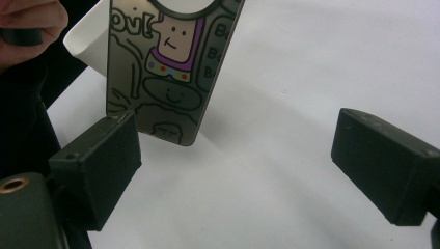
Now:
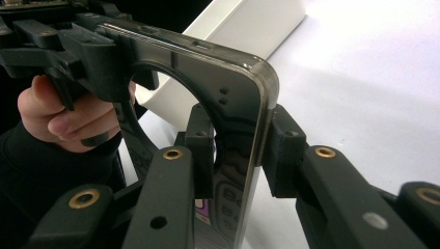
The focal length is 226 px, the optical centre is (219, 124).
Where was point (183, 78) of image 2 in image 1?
moved
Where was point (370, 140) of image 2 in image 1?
[308, 89]
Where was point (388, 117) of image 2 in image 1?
[322, 69]
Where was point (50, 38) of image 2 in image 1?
moved
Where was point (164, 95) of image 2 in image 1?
[104, 47]
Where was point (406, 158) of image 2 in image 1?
[334, 102]
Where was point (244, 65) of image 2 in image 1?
moved
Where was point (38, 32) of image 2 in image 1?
out of view
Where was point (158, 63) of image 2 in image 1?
moved
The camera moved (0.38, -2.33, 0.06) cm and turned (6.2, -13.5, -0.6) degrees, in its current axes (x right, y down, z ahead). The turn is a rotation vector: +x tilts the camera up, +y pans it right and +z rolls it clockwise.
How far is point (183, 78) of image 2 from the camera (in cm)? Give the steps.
Match in image 1: it moved, so can't triangulate
Estimated depth: about 8.4 cm
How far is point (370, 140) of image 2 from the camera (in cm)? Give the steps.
Match in image 1: (308, 89)
Lens distortion: small
Corrected for the turn = (308, 89) rotated by (-6.2, 13.5, 0.6) degrees = (376, 112)
Shift in y = 112 - 140 = -28 px
Pixels from centre = 112 - 124 = -12 px
Depth = (focal length * move down - pixels from centre * move ahead) / shift = (226 * (-2.33) - (-12) * 0.06) / (-28) = (-526.58 - (-0.72)) / (-28) = -525.86 / (-28) = 18.8 cm
